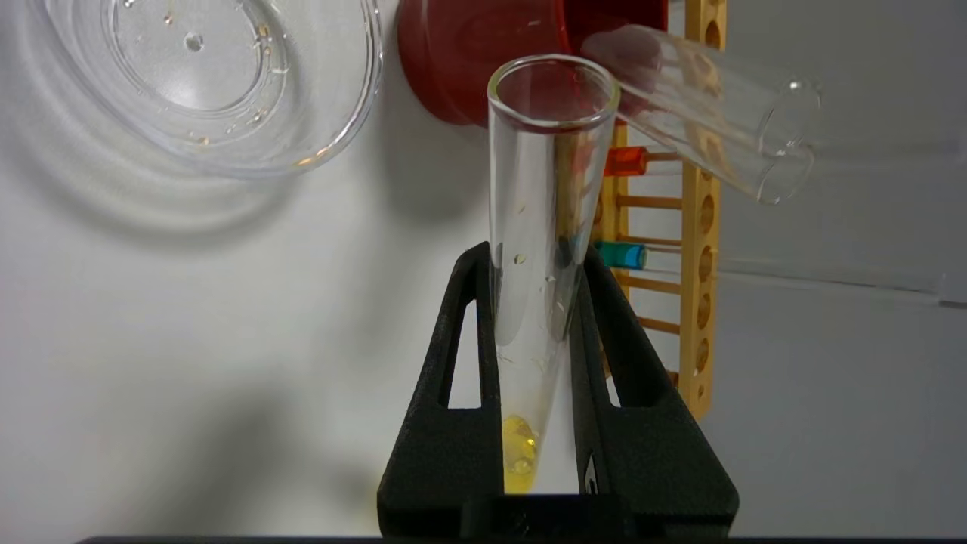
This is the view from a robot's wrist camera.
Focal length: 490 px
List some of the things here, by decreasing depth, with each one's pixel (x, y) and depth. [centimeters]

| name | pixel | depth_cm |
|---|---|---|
| red plastic cup | [449, 50] | 18.9 |
| clear plastic bowl | [251, 89] | 17.1 |

